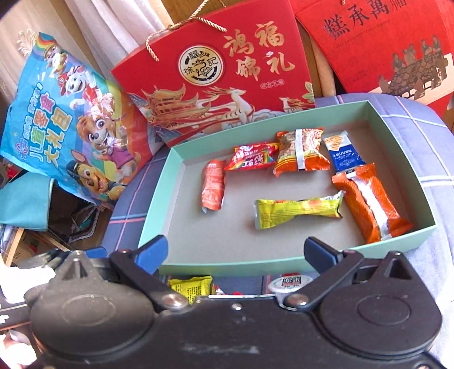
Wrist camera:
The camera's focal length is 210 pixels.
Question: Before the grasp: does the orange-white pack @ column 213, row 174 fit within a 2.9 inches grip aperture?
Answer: Yes.

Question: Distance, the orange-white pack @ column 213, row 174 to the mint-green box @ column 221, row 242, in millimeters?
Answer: 123 millimeters.

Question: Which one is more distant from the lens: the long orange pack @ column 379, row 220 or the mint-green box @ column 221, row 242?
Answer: The mint-green box.

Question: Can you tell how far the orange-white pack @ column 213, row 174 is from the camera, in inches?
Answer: 14.3 inches.

